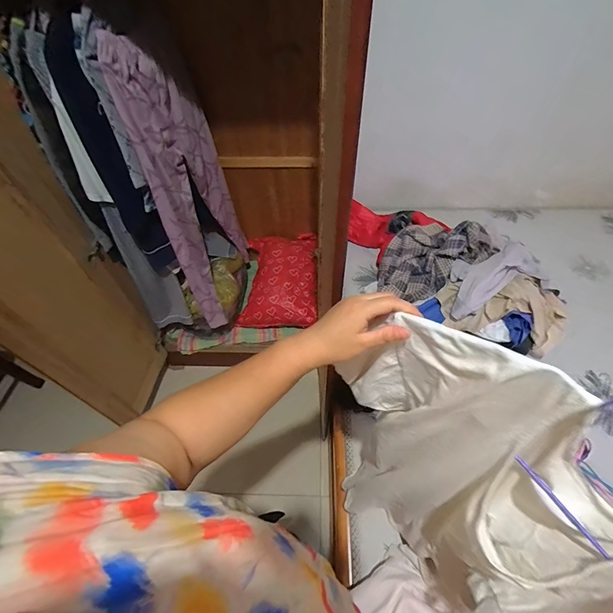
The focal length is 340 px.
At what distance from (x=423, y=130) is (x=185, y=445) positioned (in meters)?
1.322

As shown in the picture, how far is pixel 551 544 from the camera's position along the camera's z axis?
0.348m

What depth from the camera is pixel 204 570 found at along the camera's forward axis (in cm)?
24.4

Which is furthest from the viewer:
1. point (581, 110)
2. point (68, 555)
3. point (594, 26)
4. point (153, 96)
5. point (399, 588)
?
point (581, 110)

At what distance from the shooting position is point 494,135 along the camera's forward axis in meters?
1.283

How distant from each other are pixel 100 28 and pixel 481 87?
1.156 metres

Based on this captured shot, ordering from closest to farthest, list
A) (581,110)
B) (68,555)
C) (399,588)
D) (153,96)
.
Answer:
(68,555) < (399,588) < (153,96) < (581,110)

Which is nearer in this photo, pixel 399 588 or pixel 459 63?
pixel 399 588

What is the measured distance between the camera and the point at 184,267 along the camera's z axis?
46.46 inches

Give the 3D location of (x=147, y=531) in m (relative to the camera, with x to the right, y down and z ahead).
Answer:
(-0.115, 0.163, 0.243)

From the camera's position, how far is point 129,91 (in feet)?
2.524

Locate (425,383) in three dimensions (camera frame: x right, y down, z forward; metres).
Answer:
(0.145, 0.093, 0.407)

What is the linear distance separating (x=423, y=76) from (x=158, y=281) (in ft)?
3.836

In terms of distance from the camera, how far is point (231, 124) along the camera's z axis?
3.881 ft

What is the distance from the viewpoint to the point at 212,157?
1197mm

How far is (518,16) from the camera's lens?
103.3 centimetres

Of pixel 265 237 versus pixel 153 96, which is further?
pixel 265 237

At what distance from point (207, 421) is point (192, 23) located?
40.73 inches

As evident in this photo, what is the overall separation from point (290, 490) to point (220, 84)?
1.465m

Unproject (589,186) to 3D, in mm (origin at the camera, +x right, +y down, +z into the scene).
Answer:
(1194, -507, 1413)

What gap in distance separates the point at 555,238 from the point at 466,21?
0.889 metres

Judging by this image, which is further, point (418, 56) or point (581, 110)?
point (581, 110)

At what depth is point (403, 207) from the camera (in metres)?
1.455
